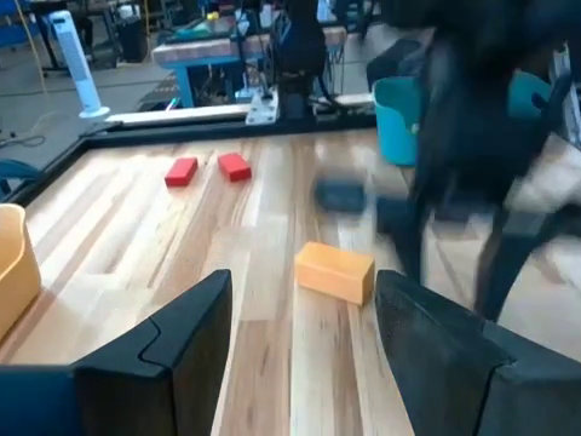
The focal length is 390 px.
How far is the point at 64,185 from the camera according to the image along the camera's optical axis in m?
0.550

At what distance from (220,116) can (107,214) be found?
1.012ft

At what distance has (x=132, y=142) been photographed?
656mm

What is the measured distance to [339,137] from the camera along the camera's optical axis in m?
0.609

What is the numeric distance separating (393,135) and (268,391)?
0.345 m

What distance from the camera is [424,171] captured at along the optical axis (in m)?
0.232

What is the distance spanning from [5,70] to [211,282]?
6532 millimetres

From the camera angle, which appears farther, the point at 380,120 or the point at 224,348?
the point at 380,120

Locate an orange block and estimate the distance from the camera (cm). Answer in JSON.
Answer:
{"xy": [334, 271], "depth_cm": 31.2}

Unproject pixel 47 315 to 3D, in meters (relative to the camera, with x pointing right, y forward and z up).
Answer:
(-0.214, 0.333, -0.086)

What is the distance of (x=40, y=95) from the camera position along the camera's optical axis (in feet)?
13.843

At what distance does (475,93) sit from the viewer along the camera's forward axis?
0.191 meters

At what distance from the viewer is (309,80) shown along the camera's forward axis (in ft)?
2.004

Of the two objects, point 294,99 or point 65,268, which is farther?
point 294,99

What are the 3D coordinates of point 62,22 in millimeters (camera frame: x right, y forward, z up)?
(-1940, 3232, 1662)

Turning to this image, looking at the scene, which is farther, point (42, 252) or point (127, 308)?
point (42, 252)

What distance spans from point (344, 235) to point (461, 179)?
0.193 metres

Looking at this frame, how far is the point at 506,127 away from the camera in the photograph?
0.621ft
